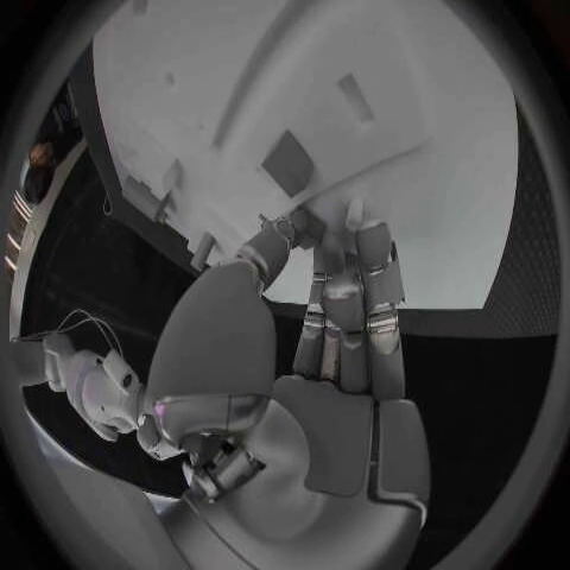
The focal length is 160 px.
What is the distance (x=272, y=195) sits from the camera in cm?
10.4

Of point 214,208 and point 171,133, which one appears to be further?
point 214,208

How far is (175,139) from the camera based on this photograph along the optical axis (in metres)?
0.089

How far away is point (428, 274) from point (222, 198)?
0.627ft

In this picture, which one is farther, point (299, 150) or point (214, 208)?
point (214, 208)

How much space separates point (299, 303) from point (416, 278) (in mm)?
210

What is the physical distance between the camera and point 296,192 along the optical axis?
0.074 meters

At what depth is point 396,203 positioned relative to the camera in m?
0.077

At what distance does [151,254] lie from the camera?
895 mm

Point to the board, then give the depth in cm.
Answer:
[392,178], 6.7 cm

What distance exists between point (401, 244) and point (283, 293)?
0.220 metres

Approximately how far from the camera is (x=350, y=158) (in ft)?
0.211

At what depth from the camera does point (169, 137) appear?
8.8cm

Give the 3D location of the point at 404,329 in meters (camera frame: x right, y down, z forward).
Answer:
(0.194, 0.059, 0.219)

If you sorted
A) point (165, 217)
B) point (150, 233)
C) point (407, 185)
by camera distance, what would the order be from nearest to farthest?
point (407, 185) < point (165, 217) < point (150, 233)

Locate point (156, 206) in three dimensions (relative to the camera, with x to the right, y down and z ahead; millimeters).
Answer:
(-156, -76, 146)

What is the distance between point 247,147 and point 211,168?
4.6 centimetres

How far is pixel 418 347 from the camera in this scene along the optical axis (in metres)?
0.211
